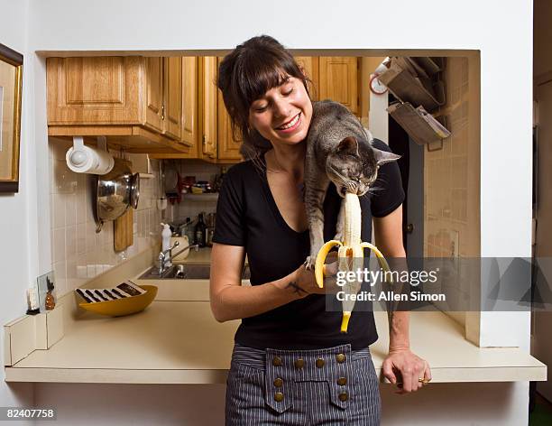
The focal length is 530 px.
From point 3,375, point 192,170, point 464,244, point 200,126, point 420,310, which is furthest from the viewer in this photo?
point 192,170

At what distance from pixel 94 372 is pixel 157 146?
1063 millimetres

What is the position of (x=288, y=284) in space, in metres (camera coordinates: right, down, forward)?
(0.02, 0.14, 1.02)

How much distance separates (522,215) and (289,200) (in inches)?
29.0

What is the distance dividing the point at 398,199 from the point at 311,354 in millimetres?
397

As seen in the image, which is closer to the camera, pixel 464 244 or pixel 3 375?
pixel 3 375

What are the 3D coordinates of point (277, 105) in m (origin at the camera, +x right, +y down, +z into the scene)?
(0.00, -0.20, 0.98)

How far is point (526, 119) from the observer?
147 centimetres

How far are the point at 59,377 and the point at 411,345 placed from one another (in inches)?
38.4

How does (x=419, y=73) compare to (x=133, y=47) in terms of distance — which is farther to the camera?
(x=419, y=73)

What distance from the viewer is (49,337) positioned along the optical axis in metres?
1.53

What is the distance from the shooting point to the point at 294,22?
145 cm

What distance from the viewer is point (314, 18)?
1449 millimetres

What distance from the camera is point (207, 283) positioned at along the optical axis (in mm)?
2410

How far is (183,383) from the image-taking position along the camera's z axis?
1386 millimetres

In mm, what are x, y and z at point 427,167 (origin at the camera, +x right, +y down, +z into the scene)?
(613, -184, 2146)

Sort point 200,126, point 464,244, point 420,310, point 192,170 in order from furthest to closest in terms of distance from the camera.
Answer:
1. point 192,170
2. point 200,126
3. point 420,310
4. point 464,244

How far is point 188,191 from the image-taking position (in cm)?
378

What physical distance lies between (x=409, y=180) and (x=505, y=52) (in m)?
1.35

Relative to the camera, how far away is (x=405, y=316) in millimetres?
1340

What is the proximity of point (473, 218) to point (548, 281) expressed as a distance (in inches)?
22.3

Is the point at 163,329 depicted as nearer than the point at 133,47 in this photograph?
No

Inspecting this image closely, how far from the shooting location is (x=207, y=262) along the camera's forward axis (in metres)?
3.09
